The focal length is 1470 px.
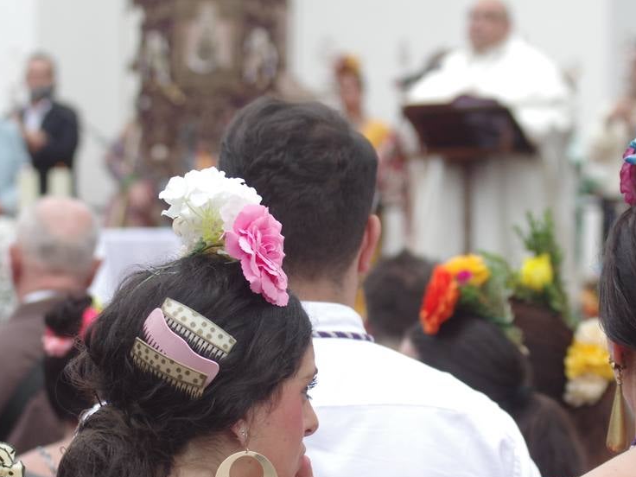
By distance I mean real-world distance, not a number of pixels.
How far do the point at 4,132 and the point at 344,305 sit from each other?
8299mm

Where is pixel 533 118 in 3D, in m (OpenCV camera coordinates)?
(1.19, -0.66, 8.15)

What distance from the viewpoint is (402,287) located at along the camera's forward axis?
13.2 feet

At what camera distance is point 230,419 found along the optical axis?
5.71ft

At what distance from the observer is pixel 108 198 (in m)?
13.8

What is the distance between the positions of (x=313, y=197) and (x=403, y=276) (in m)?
1.62

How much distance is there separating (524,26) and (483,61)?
761 centimetres

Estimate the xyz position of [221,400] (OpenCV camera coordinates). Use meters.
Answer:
(-0.11, 0.19, 1.73)

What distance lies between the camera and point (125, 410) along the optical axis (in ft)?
5.74

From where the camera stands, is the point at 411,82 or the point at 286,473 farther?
the point at 411,82

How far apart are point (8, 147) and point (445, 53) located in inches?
125

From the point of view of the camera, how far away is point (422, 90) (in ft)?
27.9

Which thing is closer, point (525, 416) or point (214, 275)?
point (214, 275)

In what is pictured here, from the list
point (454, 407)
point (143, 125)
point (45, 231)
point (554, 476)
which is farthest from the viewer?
point (143, 125)

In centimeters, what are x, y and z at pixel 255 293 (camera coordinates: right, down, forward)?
(-8, 7, 179)

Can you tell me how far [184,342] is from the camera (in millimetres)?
1706

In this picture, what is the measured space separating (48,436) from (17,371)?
9.9 inches

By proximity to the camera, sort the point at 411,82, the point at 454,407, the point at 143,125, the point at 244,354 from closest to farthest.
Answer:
the point at 244,354, the point at 454,407, the point at 411,82, the point at 143,125

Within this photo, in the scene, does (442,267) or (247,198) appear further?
(442,267)

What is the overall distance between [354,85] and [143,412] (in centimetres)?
972

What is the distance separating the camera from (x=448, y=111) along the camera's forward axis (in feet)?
22.5

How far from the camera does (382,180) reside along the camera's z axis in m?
11.0

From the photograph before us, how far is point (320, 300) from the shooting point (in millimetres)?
2463
